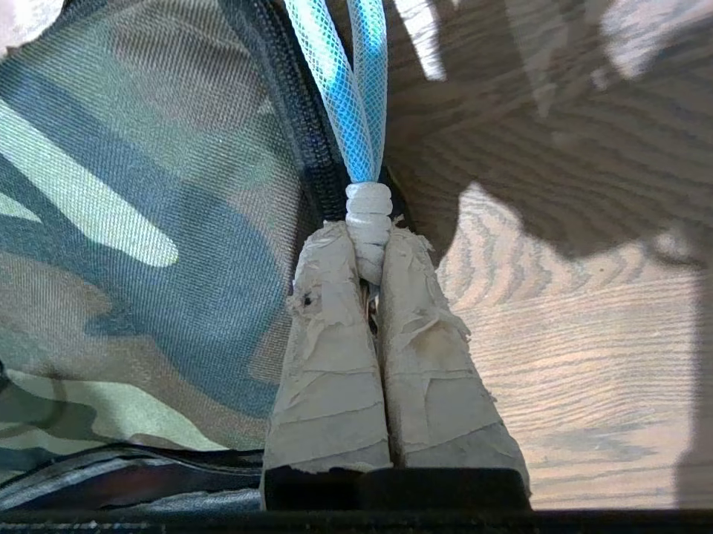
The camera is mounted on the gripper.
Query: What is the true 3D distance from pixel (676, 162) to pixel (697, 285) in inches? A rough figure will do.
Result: 4
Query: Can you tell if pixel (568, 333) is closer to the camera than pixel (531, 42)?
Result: No
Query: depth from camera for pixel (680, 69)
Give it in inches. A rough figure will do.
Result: 11
